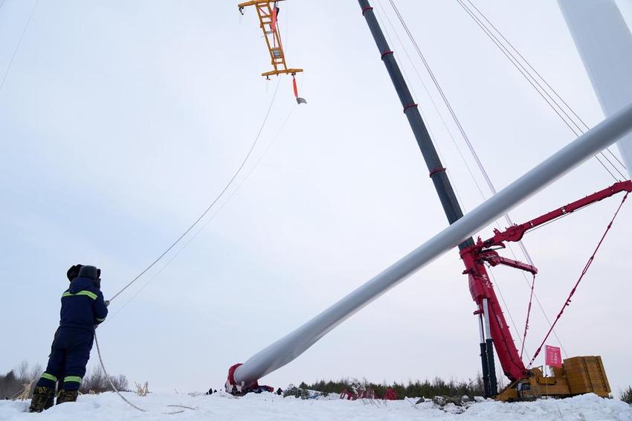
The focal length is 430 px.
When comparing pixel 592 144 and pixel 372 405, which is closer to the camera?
pixel 592 144

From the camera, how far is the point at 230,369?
35.4 ft

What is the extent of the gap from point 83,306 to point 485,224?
6.45 m

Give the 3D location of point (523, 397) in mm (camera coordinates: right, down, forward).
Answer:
(4969, 4487, 10273)

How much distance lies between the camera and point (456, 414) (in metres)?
6.60

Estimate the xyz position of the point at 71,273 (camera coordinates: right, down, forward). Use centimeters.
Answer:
(-368, 94, 643)

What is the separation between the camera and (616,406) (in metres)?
6.11

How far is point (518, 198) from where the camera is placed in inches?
275

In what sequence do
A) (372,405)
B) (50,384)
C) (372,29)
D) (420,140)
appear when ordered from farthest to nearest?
(372,29) > (420,140) > (372,405) > (50,384)

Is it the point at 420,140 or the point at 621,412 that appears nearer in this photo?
the point at 621,412

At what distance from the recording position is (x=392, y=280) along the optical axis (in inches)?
341

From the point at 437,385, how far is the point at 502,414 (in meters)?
10.1

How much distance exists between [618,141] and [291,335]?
7.41 m

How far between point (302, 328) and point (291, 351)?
72cm

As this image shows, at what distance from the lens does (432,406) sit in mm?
7652

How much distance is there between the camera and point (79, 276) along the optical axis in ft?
20.3

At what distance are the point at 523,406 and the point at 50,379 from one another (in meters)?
6.76

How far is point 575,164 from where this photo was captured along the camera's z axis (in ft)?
21.5

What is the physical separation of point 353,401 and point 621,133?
630 cm

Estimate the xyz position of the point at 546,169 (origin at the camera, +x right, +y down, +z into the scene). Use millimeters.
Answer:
(3598, -631, 6672)

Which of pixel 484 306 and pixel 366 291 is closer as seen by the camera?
pixel 366 291

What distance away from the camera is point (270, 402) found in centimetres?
745

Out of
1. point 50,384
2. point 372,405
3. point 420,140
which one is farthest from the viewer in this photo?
point 420,140
